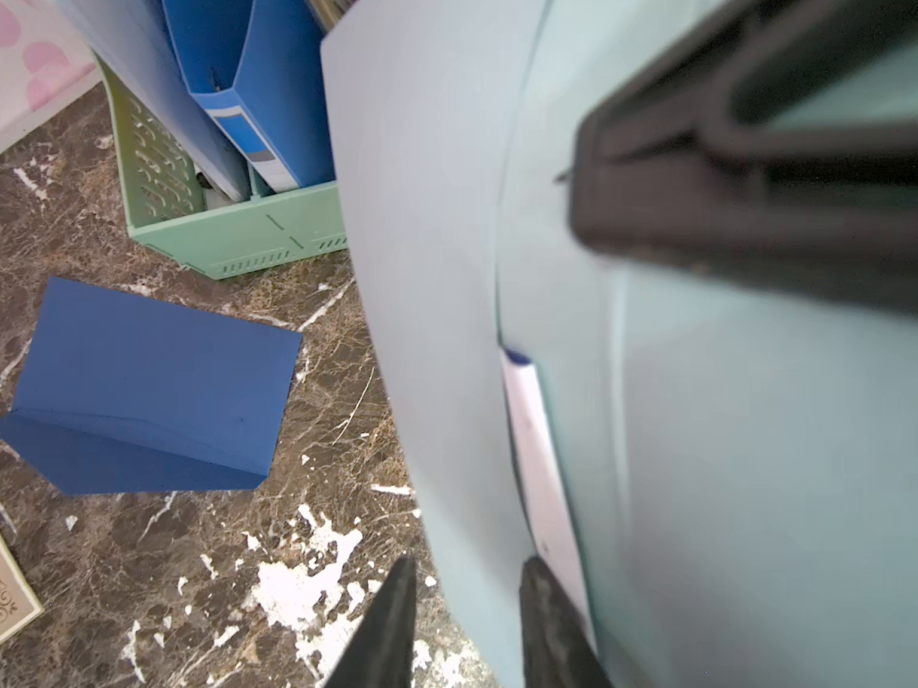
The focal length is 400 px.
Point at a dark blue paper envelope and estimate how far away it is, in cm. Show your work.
Location: (151, 397)
Edge pixels: (20, 375), (277, 435)
Size in pixels = √((277 - 20)² + (435 - 375)²) = 264 px
Actual size ≈ 21.9 cm
Depth = focal length × actual size / size in pixels = 400 × 21.9 / 264 = 33.2 cm
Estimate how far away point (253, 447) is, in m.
0.325
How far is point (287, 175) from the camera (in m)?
0.234
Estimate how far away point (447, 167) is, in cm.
8.4
